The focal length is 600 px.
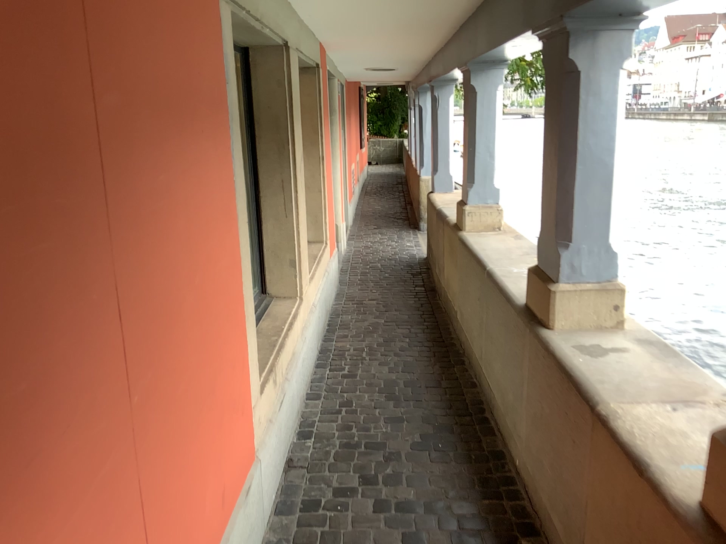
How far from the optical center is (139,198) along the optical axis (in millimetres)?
1191

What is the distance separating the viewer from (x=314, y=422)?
304 cm

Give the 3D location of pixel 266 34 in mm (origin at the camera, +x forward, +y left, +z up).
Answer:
(2939, 441, 1164)

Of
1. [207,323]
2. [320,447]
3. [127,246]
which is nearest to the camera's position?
[127,246]

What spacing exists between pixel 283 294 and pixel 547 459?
65.6 inches

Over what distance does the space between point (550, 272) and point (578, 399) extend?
0.67m

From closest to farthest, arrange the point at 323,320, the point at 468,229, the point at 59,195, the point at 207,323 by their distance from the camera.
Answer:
the point at 59,195 → the point at 207,323 → the point at 468,229 → the point at 323,320

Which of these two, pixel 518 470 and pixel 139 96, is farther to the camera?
pixel 518 470

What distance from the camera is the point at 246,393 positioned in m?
2.07

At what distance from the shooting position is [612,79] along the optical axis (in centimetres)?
210

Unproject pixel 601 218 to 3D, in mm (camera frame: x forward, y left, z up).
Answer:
(2232, -906, 201)

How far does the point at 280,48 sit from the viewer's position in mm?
3146

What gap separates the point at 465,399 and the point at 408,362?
1.92ft

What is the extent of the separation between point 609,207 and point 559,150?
0.28m

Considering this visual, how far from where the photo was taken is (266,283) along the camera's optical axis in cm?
302

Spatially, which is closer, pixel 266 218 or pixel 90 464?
pixel 90 464

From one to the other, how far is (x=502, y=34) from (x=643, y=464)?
7.07ft

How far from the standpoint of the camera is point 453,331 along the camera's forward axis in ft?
13.9

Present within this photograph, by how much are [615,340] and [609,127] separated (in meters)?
0.76

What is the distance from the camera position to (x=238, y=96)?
10.0 feet

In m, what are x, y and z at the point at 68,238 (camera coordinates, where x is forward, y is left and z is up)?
(0.92, 0.44, 0.05)

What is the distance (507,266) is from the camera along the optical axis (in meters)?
3.10

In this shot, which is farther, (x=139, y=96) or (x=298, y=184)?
(x=298, y=184)
